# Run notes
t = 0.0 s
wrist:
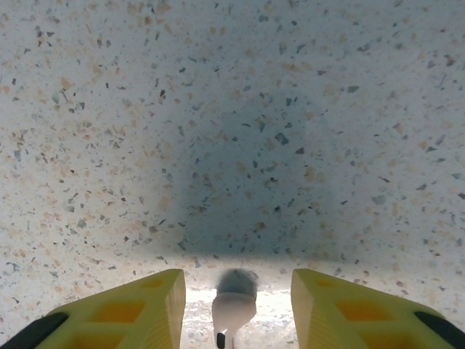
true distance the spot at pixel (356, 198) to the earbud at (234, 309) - 6.0 cm
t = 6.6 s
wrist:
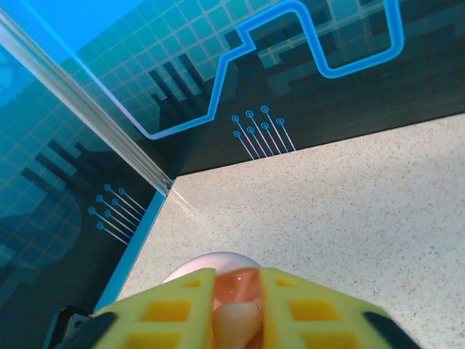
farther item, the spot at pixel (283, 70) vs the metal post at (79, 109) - the metal post at (79, 109)
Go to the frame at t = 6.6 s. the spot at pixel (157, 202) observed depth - 84.2 cm
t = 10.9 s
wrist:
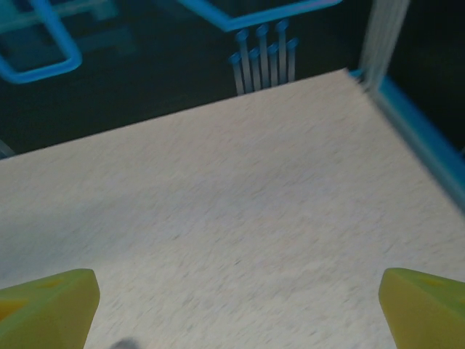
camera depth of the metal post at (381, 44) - 53.6 cm
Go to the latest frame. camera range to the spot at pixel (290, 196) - 44.2 cm
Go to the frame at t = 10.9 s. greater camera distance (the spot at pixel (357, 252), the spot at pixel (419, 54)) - the spot at pixel (419, 54)
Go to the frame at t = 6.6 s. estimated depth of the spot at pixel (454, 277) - 34.2 cm
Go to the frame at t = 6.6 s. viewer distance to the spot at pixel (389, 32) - 42.9 cm
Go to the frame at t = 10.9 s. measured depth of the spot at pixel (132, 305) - 38.0 cm
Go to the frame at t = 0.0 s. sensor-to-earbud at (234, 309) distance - 10.4 cm
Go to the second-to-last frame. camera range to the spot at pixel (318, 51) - 47.9 cm
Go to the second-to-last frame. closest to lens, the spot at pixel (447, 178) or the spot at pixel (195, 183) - the spot at pixel (447, 178)
